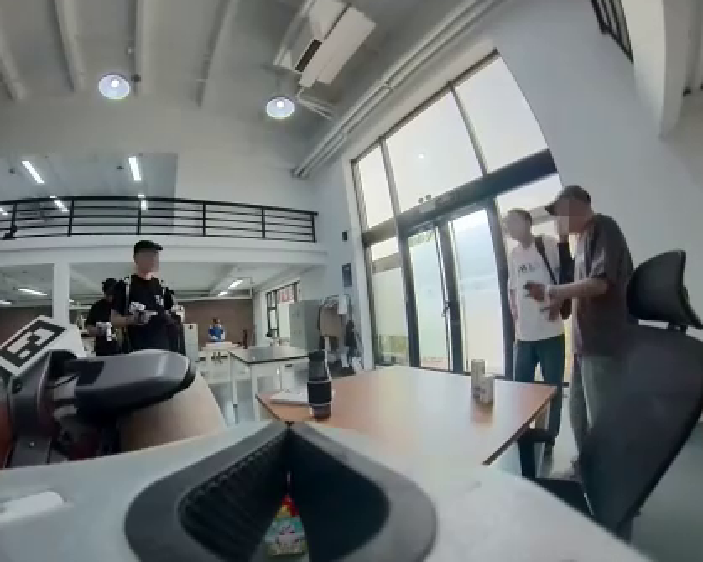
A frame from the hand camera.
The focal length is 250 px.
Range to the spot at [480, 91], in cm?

approx. 311 cm

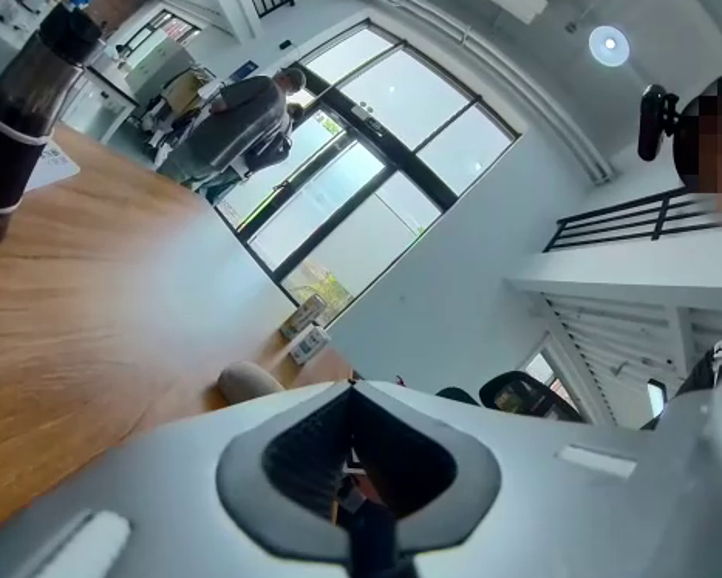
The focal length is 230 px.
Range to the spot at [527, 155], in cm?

approx. 260 cm

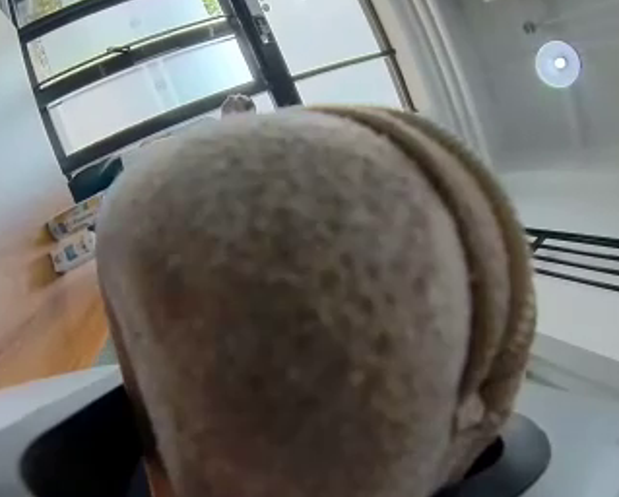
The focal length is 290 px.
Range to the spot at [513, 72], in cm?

approx. 338 cm

